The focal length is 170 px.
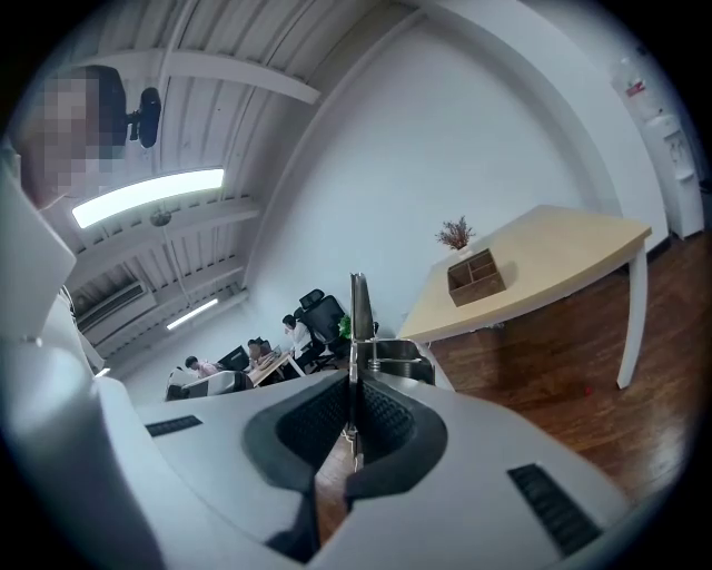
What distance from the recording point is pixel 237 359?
148.55 inches

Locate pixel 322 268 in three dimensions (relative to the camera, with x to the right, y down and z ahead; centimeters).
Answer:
(-41.6, -23.0, 211.9)

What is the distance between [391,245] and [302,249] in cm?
122.9

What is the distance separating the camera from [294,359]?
2252 mm

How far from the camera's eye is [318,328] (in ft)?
6.129

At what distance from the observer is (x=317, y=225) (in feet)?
6.080

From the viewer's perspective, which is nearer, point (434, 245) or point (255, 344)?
point (434, 245)

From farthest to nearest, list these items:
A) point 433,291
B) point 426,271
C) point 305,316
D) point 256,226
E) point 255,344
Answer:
1. point 255,344
2. point 256,226
3. point 305,316
4. point 426,271
5. point 433,291

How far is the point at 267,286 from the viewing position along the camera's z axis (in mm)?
3150

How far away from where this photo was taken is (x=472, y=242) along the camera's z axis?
1126mm

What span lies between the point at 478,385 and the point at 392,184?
5.334 ft

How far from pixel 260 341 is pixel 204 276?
5.534 feet

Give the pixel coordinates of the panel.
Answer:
(362, 307)

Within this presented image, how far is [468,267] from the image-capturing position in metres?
0.553

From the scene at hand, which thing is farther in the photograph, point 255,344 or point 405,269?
point 255,344

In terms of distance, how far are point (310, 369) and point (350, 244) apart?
6.901 ft

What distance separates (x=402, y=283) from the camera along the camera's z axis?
63.77 inches

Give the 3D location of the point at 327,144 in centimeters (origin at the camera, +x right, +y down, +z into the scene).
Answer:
(-26.2, -138.8, 133.8)
